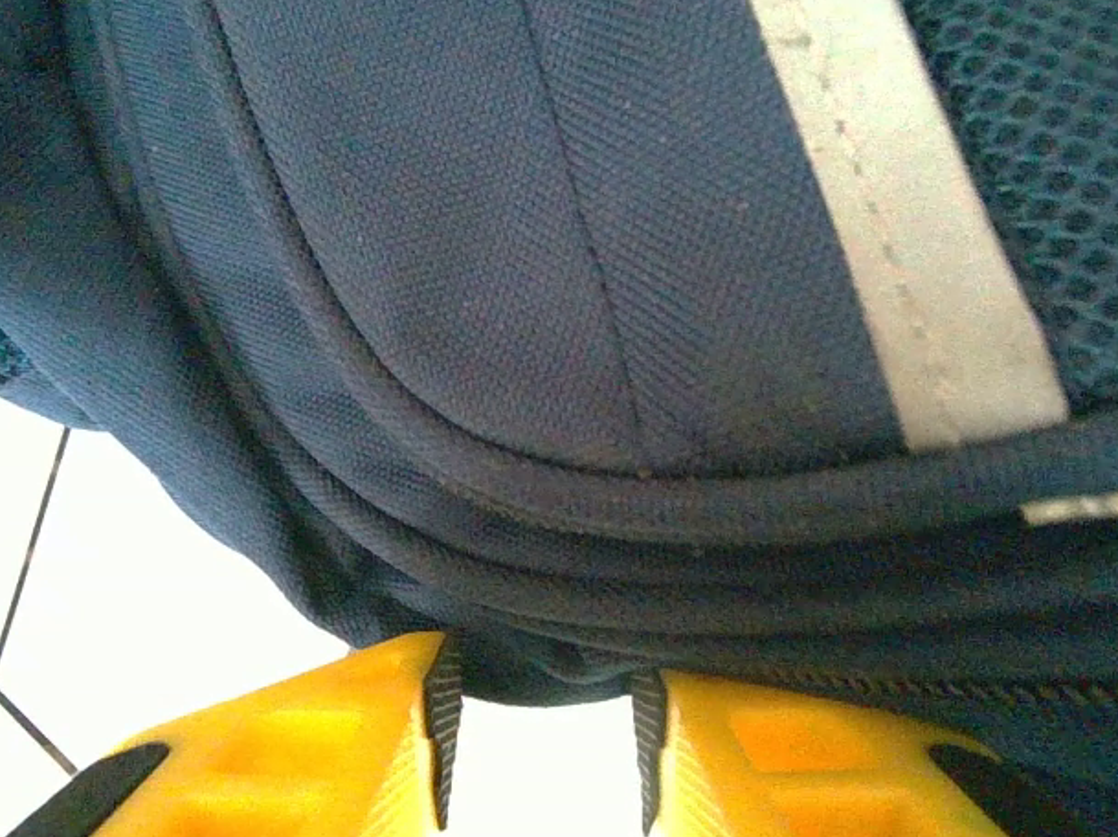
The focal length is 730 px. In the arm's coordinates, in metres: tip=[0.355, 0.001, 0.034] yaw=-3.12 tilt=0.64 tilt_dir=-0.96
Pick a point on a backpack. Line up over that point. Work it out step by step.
Backpack: at (606, 322)
Spot straight below the gripper: (547, 668)
Gap right in the picture ~ 0.018 m
Gap up in the picture ~ 0.040 m
Picture right, in the arm's axes = (cos(yaw), sin(yaw)) = (cos(-3.12), sin(-3.12)) = (-1.000, -0.022)
Picture up, in the arm's axes = (-sin(yaw), cos(yaw)) = (0.022, -1.000)
Move = gap right * picture right + gap up * picture up = 0.018 * (-1.000, -0.022) + 0.040 * (0.022, -1.000) = (-0.017, -0.040) m
Goal = tip + move = (0.355, 0.001) + (-0.017, -0.040) = (0.338, -0.039) m
Length of the move = sqrt((-0.017)**2 + (-0.040)**2) = 0.043 m
Lined up already (within 0.02 m)? 0.043 >= 0.02, so no
